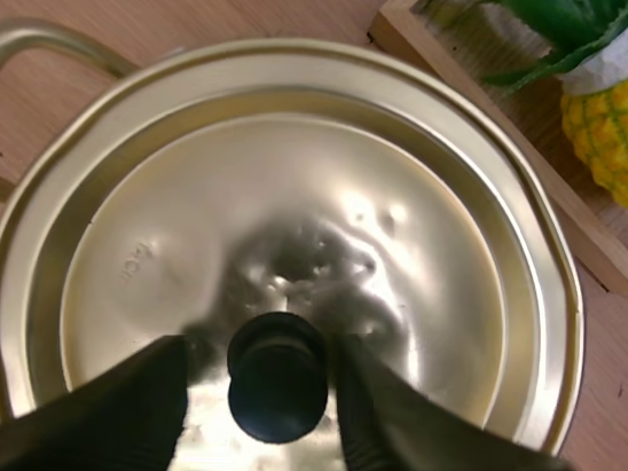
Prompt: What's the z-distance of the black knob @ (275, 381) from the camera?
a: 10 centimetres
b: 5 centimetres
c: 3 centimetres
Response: a

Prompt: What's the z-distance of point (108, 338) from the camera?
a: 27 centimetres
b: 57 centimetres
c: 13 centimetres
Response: c

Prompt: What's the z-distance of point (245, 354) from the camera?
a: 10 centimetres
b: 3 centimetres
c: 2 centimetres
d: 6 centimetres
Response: a

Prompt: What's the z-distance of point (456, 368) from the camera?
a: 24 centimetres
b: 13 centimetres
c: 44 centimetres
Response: b

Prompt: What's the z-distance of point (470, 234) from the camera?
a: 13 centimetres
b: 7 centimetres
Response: a

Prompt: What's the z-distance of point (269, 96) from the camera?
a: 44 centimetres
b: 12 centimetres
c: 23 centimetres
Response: b

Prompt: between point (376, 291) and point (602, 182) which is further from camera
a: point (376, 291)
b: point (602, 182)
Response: b

